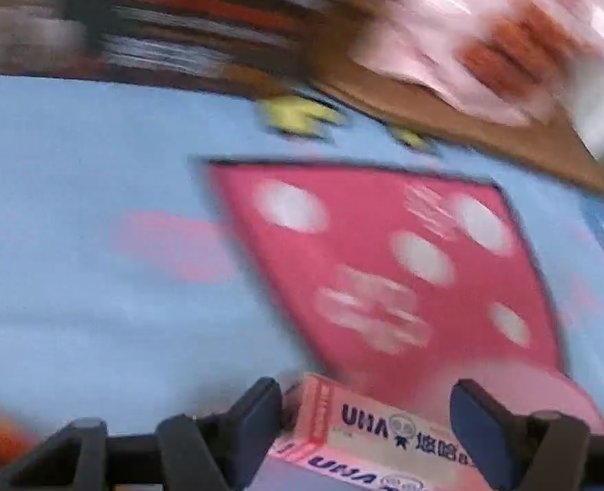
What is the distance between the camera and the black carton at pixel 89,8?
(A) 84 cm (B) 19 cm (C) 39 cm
(B) 19 cm

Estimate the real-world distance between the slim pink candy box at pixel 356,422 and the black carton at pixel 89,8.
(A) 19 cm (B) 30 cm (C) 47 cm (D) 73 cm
(A) 19 cm

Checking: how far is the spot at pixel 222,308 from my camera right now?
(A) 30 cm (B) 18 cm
(B) 18 cm

